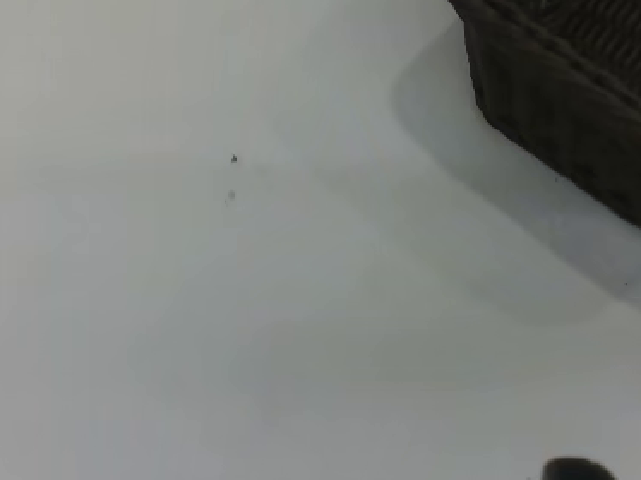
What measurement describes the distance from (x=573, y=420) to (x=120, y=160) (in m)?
0.245

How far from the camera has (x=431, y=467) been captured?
1.428 ft

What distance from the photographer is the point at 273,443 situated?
443 mm

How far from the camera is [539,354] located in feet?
1.507

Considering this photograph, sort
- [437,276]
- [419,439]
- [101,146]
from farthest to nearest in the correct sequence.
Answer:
1. [101,146]
2. [437,276]
3. [419,439]

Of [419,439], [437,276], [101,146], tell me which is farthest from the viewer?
[101,146]

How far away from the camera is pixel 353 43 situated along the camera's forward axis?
546 mm

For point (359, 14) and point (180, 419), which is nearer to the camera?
point (180, 419)

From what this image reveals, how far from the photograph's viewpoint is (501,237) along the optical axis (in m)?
0.488

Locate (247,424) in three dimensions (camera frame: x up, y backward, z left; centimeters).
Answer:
(-7.9, -44.7, 3.1)

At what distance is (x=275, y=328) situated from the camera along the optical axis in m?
0.469

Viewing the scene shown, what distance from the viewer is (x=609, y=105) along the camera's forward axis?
40.7 centimetres

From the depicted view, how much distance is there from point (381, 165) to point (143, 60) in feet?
0.443

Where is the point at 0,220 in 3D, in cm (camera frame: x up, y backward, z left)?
(0.9, -49.9, 14.9)

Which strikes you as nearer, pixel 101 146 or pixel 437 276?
pixel 437 276

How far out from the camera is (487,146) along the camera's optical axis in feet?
1.684

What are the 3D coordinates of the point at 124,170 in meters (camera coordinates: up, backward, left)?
(0.033, -0.511, 0.094)

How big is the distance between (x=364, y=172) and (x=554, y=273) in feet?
0.338

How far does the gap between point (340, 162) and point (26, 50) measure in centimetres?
17.2

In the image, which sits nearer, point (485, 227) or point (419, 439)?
point (419, 439)

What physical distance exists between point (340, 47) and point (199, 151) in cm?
9.4

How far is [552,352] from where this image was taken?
0.460 m

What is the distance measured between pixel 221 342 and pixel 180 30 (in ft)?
0.585
